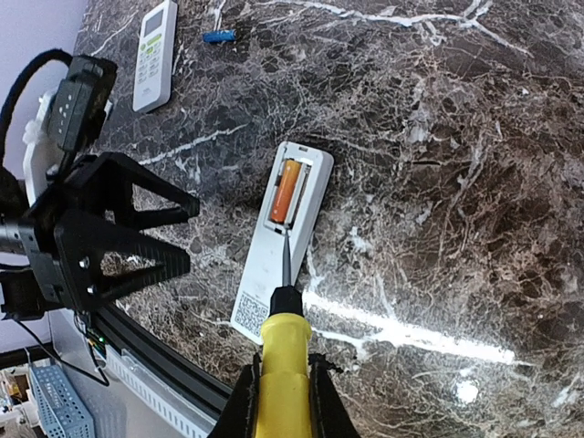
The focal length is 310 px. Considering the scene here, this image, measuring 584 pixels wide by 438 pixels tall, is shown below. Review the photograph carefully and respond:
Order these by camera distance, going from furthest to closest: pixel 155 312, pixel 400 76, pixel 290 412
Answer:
pixel 155 312, pixel 400 76, pixel 290 412

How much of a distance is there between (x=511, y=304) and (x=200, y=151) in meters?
0.276

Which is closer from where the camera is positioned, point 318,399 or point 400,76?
point 318,399

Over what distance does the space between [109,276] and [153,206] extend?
0.514 ft

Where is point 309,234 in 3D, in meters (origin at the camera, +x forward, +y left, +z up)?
(0.215, -0.018, -0.010)

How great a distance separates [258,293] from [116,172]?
5.41 inches

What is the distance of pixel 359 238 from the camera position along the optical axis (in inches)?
7.99

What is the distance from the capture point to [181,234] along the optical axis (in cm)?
29.6

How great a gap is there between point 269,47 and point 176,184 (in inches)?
6.21

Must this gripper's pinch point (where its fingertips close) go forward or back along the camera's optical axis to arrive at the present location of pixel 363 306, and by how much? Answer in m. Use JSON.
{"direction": "forward", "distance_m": 0.108}

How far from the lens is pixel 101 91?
143mm

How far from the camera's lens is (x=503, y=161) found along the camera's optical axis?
0.152 metres

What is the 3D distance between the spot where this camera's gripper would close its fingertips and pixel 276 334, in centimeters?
1.5

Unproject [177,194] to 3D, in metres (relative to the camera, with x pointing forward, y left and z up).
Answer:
(0.218, 0.077, 0.018)

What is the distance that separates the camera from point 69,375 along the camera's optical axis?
0.554 m

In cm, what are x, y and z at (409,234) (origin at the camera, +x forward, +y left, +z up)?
(18.5, -7.9, -0.9)

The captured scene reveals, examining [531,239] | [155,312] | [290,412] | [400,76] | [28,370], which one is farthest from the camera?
[28,370]

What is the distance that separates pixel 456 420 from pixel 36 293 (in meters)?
0.576

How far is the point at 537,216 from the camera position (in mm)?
141

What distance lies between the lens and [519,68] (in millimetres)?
139

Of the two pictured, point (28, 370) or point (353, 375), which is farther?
point (28, 370)

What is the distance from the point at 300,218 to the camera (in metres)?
0.203

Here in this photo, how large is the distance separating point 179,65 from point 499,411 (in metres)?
0.420

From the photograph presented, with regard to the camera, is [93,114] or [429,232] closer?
[93,114]

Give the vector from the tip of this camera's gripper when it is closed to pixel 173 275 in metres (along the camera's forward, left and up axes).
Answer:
(0.088, 0.067, 0.018)

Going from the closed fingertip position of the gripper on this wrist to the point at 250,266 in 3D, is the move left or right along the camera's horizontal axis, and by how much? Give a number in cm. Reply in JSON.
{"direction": "left", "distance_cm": 2.4}

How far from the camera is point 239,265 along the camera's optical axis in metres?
0.258
